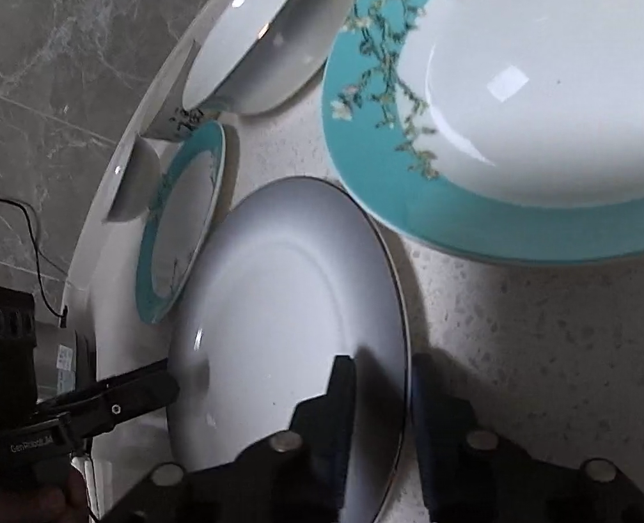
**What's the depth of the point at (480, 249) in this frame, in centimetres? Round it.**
The point at (480, 249) sits about 8 cm away.

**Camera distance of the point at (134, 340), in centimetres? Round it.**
Roughly 37 cm.

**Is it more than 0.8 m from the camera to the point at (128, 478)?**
Nope

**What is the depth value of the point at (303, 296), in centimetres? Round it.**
17 cm.

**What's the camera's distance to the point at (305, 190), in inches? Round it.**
Looks like 7 in.

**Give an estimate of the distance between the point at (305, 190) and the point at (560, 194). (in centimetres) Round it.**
They're about 11 cm apart.

